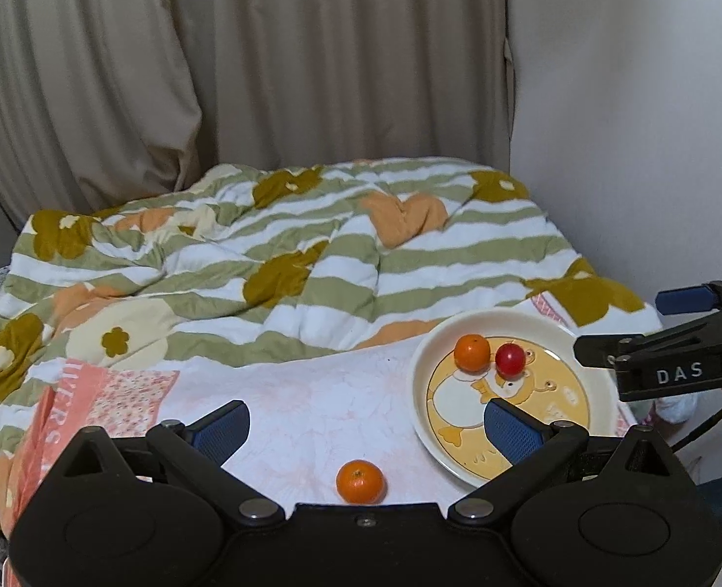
Q: Quick one: the surface at <130, 416> nearer the lens than the surface at <95, 334>? Return a boolean.
A: True
Q: From where this photo was taken, how far away is the surface at <315, 417>? No need to be exact. Answer in a sentence.
A: The z-distance from the camera to the surface at <315, 417> is 324 millimeters.
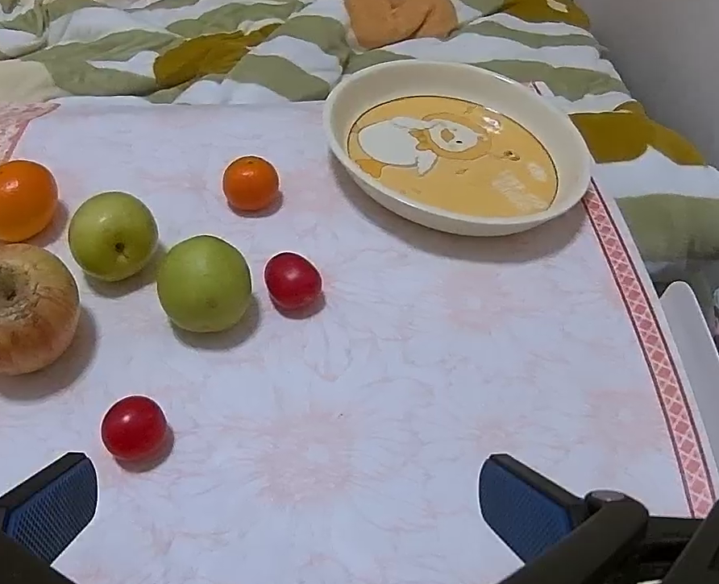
Q: Quick one: the surface at <263, 391> nearer the lens than the surface at <385, 99>? Return a boolean.
A: True
Q: From where this photo was taken, how far away is the surface at <34, 388>? No need to be exact. Answer in a sentence.
A: The z-distance from the camera to the surface at <34, 388> is 298 millimeters.
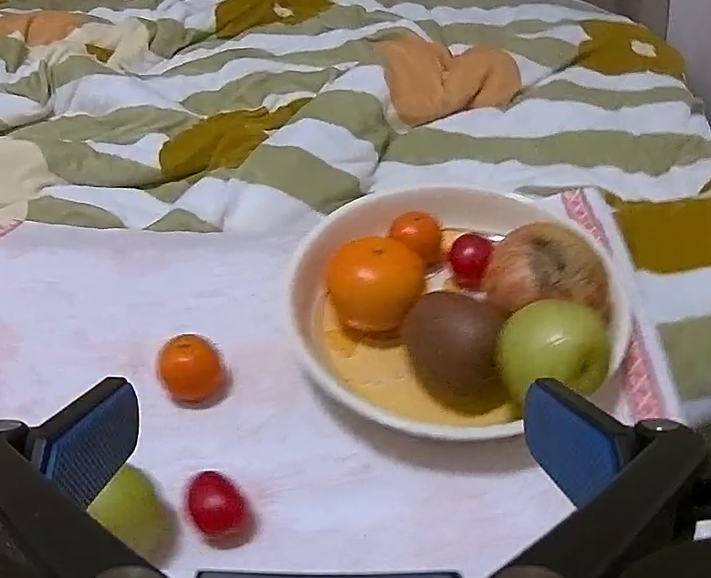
Q: Quick one: the surface at <200, 454> nearer the lens than the surface at <273, 207>? Return a boolean.
A: True
Q: From where this photo was taken, how far away is the surface at <301, 337>? No need to be exact. Answer in a sentence.
A: The z-distance from the camera to the surface at <301, 337> is 365 millimeters.
